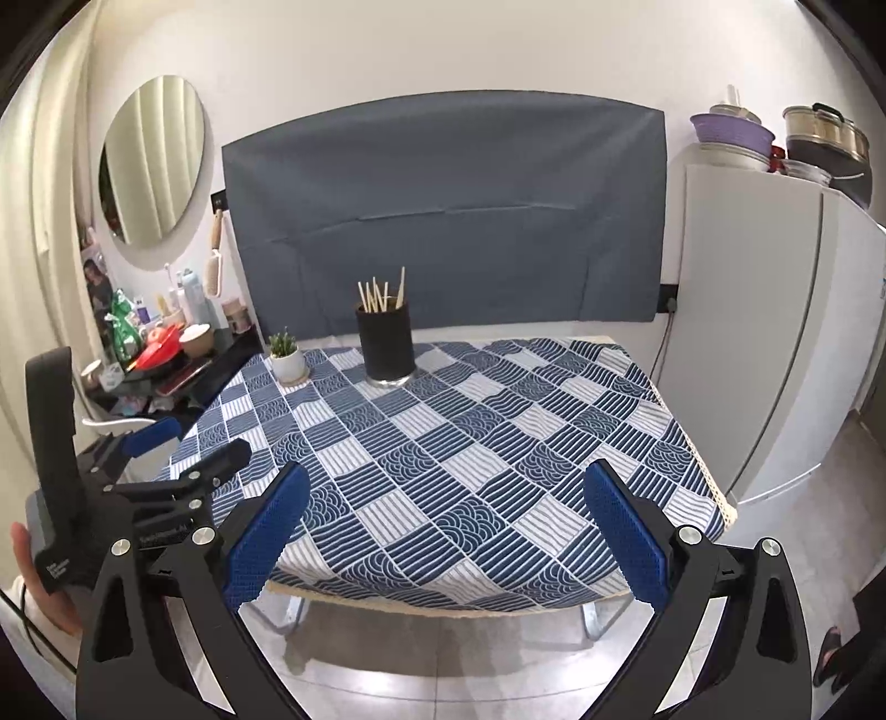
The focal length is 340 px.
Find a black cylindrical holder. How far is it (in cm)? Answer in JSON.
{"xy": [386, 333], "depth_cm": 64.4}
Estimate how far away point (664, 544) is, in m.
0.065
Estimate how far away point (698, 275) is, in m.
0.696
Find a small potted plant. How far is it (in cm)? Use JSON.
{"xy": [287, 361], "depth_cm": 70.0}
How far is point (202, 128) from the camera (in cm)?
58.6
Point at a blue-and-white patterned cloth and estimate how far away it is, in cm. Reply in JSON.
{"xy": [447, 498], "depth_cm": 44.8}
